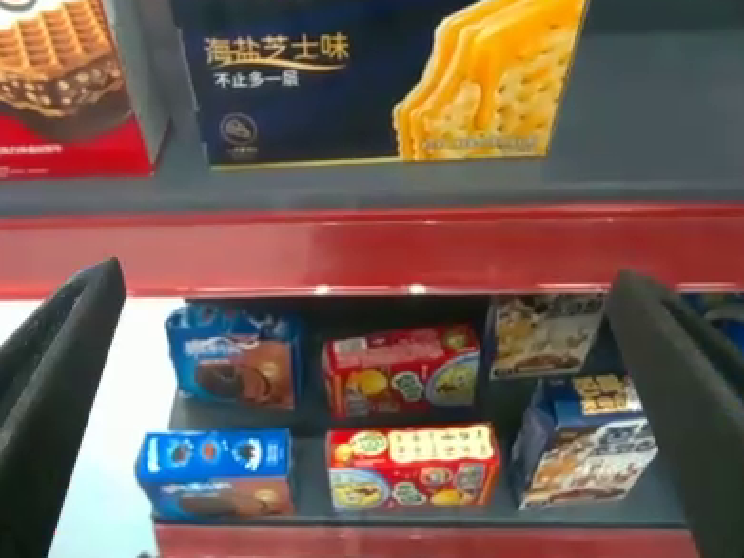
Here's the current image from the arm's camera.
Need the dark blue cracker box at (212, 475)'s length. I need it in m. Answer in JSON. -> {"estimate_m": 0.124}
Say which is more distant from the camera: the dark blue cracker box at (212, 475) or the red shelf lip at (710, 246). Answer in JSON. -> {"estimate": "dark blue cracker box"}
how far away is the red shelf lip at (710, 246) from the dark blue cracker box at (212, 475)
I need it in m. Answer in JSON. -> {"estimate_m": 0.380}
